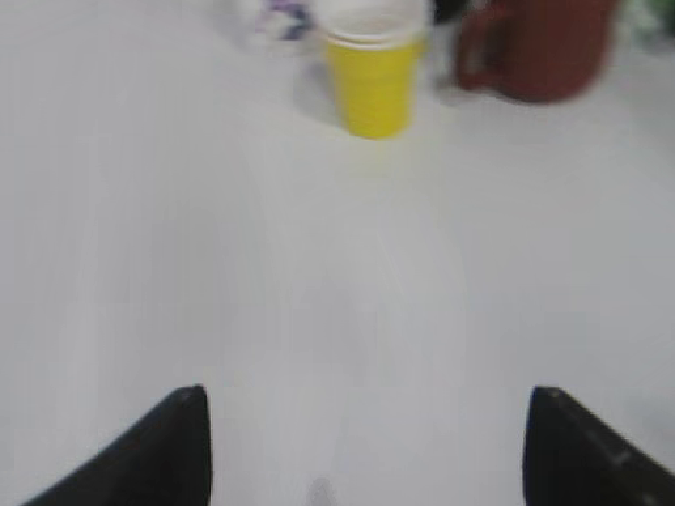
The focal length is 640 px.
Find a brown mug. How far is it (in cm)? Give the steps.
Pixel: (546, 33)
Opposite edges: (457, 30), (612, 37)
Apparent size = √((612 − 457)² + (37 − 30)²) = 155 px
True size ≈ 10.2 cm
Distance from the camera = focal length × true size / apparent size = 640 × 10.2 / 155 = 42.1 cm
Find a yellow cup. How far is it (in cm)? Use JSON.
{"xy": [376, 51], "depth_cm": 37.4}
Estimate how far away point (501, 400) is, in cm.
30.7
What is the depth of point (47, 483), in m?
0.290
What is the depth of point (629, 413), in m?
0.301
